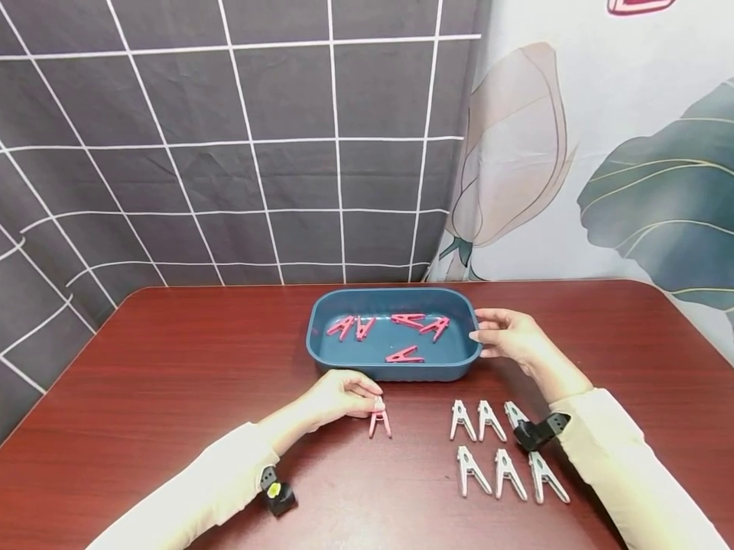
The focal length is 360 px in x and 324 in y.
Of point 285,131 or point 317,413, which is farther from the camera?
point 285,131

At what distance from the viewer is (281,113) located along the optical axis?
1.607ft

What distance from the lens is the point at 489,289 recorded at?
683mm

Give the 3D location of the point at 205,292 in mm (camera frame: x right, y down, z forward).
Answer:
(-322, 38, 696)

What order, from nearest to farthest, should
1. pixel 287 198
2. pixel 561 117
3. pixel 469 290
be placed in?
pixel 561 117
pixel 287 198
pixel 469 290

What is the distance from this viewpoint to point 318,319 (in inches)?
23.87

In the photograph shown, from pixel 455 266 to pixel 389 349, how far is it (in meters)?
0.236

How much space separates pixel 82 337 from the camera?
58.0 centimetres

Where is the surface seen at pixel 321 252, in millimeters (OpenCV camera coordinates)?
(-85, -46, 659)

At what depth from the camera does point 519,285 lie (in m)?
0.689

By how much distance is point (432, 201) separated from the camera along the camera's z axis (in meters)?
0.581

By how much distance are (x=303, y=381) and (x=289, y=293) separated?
0.214m

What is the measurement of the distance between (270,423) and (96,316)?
1.600 ft

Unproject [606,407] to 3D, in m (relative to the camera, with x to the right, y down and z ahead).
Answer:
(0.232, 0.143, 0.366)

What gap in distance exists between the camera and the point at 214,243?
25.01 inches

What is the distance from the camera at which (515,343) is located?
0.439m

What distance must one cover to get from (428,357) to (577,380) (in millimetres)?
198

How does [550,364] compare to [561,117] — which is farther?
[561,117]

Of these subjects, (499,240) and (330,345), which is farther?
(499,240)

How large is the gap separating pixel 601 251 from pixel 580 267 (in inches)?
1.68

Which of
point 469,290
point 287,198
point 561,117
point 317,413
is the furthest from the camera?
point 469,290

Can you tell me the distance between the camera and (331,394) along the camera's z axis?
43.0 centimetres

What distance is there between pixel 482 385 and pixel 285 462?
0.285 m
